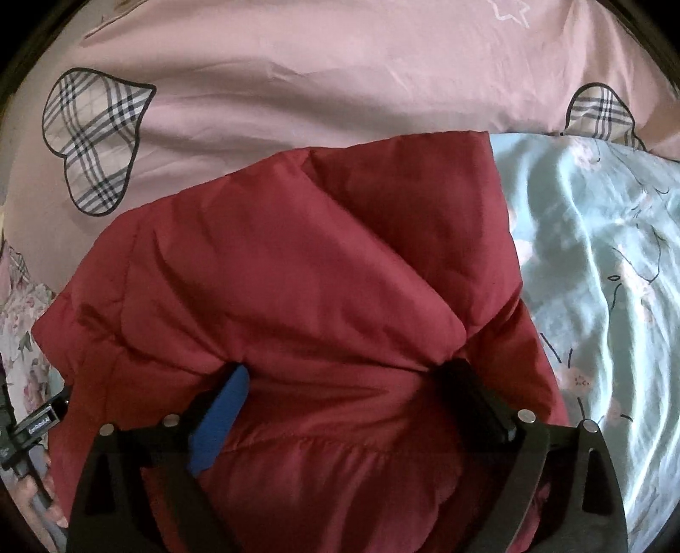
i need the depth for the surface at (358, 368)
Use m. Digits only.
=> 0.103
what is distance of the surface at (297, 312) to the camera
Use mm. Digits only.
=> 98
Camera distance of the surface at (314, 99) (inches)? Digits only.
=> 6.3
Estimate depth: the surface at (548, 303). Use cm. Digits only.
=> 12.3
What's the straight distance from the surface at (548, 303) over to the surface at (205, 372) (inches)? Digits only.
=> 7.5
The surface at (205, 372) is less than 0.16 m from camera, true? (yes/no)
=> yes
